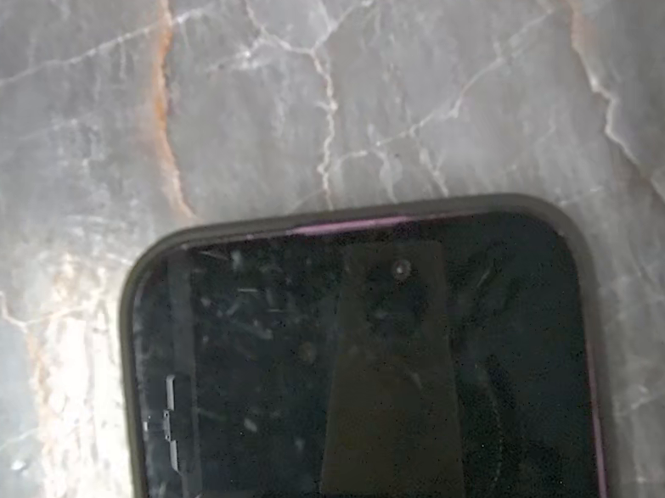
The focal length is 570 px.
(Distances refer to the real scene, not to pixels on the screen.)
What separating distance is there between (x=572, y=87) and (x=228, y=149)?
6.1 cm

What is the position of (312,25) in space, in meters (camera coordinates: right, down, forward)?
(-0.003, -0.036, 0.105)

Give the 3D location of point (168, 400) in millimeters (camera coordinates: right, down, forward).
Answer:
(-25, 22, 91)

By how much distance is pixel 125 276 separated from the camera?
4.10 inches

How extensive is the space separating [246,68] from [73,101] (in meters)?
0.031

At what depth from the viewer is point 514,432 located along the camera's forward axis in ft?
0.276

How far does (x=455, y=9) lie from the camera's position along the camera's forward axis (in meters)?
0.103

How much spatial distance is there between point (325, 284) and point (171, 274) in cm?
2.4

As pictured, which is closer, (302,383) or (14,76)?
(302,383)

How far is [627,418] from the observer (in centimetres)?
9.3

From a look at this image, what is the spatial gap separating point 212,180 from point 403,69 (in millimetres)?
38

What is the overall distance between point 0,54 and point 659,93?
4.55 inches

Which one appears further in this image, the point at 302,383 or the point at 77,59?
the point at 77,59

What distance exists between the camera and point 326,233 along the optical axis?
9.0 centimetres

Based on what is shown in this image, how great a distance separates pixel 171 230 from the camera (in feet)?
0.341

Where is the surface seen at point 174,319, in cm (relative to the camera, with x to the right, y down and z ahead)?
(-2.4, 1.1, 9.2)

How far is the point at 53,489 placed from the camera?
0.102 m

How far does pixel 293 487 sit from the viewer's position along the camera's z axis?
87mm

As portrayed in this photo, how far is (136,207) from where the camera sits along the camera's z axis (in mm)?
105
